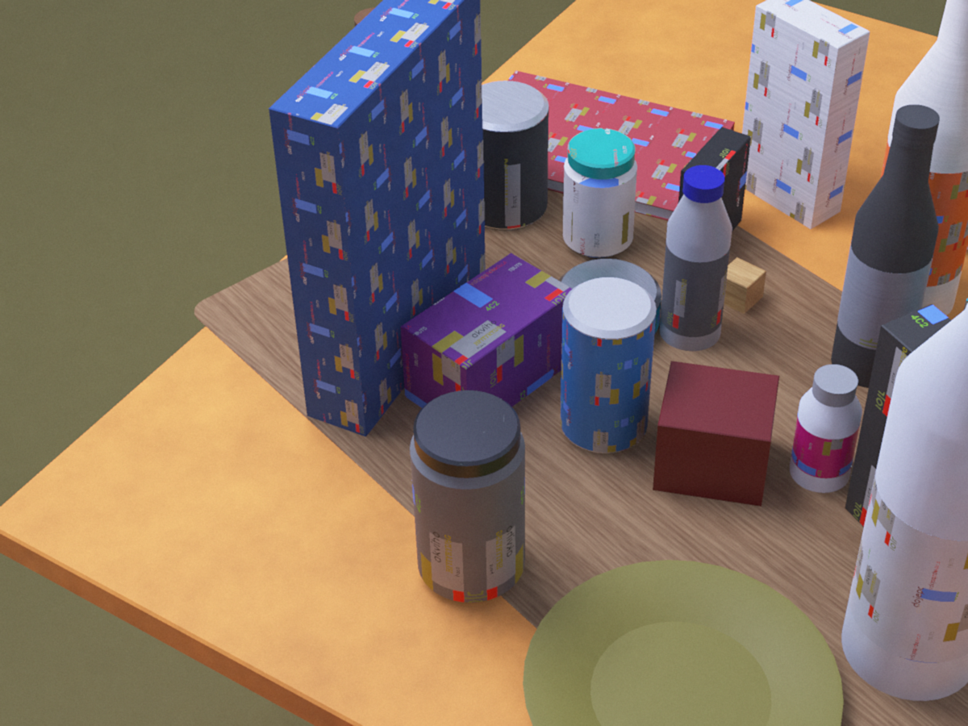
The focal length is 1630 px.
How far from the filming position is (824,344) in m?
1.298

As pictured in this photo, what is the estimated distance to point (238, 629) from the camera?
43.17 inches

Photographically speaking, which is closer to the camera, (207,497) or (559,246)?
(207,497)

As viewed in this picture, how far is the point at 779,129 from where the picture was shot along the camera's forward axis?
1.381 meters

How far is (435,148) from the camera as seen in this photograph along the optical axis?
1.186 m

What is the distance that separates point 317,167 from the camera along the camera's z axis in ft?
3.512

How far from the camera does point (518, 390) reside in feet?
4.083

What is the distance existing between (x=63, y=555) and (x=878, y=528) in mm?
562

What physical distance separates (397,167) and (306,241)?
83 millimetres

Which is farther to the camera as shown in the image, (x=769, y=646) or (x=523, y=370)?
(x=523, y=370)

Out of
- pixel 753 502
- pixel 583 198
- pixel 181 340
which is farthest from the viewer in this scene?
pixel 181 340

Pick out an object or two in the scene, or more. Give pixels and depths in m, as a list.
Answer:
- box [487, 335]: 1.201 m

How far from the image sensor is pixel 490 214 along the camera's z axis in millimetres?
1400

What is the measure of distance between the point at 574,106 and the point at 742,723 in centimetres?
69.2

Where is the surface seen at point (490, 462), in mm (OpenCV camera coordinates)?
(4, 62, 1020)

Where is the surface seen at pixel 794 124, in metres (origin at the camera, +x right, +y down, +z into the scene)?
(0.260, -0.200, 1.364)

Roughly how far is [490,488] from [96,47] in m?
2.018

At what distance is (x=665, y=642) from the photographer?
1077 mm
